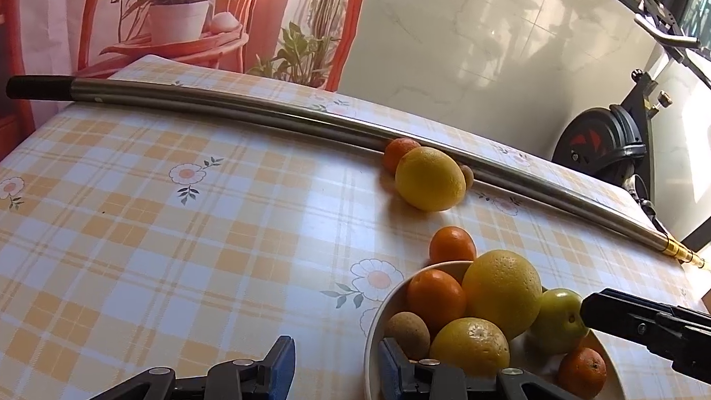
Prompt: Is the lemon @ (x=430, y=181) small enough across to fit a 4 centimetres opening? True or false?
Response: False.

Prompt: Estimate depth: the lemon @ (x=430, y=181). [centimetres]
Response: About 30 centimetres.

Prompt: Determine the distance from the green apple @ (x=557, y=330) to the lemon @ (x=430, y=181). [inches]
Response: Estimated: 6 inches.

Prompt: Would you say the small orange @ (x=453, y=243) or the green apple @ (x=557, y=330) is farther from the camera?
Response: The farther one is the small orange.

